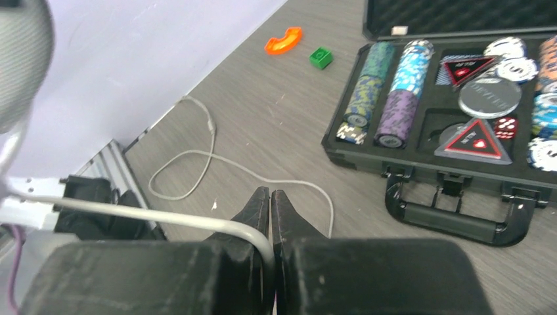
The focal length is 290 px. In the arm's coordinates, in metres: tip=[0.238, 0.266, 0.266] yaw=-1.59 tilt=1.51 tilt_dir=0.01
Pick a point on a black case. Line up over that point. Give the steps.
Black case: pixel (463, 24)
Going straight down, the gripper lands at: (353, 289)
Offset right in the picture ≈ 0.220 m
Offset up in the picture ≈ 0.316 m
Picture right, in the arm's axes = (cos(yaw), sin(yaw)) = (cos(-1.59), sin(-1.59)) = (-0.019, -1.000)
Picture up, in the arm's axes = (-sin(yaw), cos(yaw)) = (1.000, -0.019)
Move = offset right × picture right + offset up × picture up = 0.220 × (-0.019, -1.000) + 0.316 × (1.000, -0.019) = (0.312, -0.226) m
Goal = tip + move = (0.238, 0.266) + (0.312, -0.226) = (0.550, 0.040) m
Distance to move = √(0.312² + (-0.226)²) = 0.385 m
Lined up before the move (within 0.02 m)? 0.385 ≥ 0.02, so no
